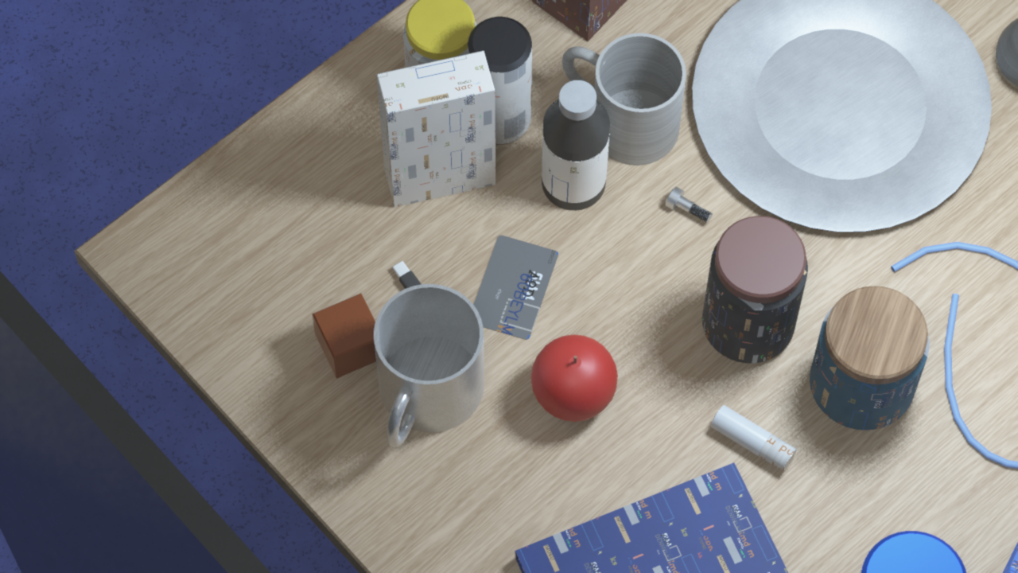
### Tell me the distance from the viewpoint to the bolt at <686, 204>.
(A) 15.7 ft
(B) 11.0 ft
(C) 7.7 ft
C

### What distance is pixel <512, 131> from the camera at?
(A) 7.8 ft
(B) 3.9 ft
A

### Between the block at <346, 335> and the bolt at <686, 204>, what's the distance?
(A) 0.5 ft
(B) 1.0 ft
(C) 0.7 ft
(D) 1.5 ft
B

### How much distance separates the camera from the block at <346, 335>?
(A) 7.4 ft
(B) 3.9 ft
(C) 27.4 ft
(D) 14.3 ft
A

